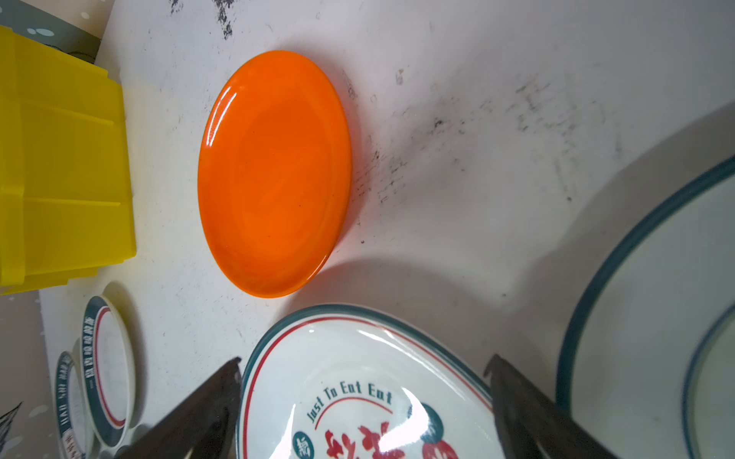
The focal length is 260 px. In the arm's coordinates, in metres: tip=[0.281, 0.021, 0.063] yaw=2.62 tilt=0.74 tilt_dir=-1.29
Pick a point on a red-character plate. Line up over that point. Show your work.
Red-character plate: at (357, 401)
Going straight down, the gripper lands at: (398, 343)
Gap right in the picture ≈ -0.034 m
Gap up in the picture ≈ -0.045 m
Picture right, in the arm's axes = (cos(yaw), sin(yaw)) = (cos(2.62), sin(2.62)) = (-0.867, 0.498)
Picture up, in the arm's axes = (-sin(yaw), cos(yaw)) = (-0.498, -0.867)
Move = gap right * picture right + gap up * picture up = -0.034 * (-0.867, 0.498) + (-0.045) * (-0.498, -0.867) = (0.052, 0.022) m
Goal = tip + move = (0.281, 0.021) + (0.052, 0.022) = (0.333, 0.043) m
Length of the move = sqrt(0.052^2 + 0.022^2) = 0.056 m
Lined up before moving (within 0.02 m)? 0.056 >= 0.02, so no
